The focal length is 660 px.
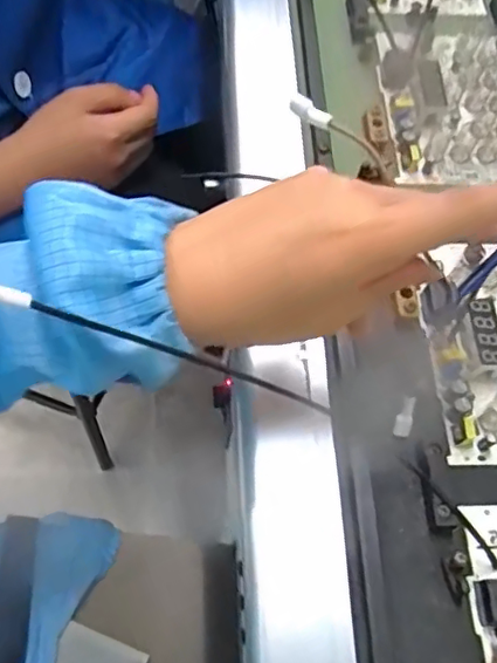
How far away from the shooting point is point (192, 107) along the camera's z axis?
2.377 feet

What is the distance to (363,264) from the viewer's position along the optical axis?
0.242 m

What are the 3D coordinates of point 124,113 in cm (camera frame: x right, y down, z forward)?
(-10.6, -18.7, 55.7)

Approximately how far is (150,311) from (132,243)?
0.094ft

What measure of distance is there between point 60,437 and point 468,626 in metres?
0.900

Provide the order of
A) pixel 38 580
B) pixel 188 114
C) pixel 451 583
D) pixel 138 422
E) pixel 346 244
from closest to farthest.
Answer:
pixel 346 244
pixel 451 583
pixel 38 580
pixel 188 114
pixel 138 422

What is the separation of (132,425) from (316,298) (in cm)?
93.2

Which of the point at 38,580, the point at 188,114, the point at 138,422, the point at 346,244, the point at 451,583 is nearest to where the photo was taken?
the point at 346,244

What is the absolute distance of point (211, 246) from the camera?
10.07 inches

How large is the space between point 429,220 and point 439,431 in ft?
0.482

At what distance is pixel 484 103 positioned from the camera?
1.477 feet

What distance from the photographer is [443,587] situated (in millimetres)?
319

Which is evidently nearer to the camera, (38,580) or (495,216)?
(495,216)

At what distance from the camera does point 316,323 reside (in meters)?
0.265

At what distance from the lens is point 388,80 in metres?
0.466

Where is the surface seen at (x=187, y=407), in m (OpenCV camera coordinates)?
(-0.107, 0.131, 1.142)

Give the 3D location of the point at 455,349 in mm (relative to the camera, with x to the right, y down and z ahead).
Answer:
(113, 10, 364)

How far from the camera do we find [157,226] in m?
0.261

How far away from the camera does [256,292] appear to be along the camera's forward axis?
0.805 feet

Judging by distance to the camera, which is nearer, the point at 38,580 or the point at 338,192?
the point at 338,192

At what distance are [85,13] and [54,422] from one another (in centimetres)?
65.7

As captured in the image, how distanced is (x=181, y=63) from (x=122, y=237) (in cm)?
52.2

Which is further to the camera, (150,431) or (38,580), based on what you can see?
(150,431)
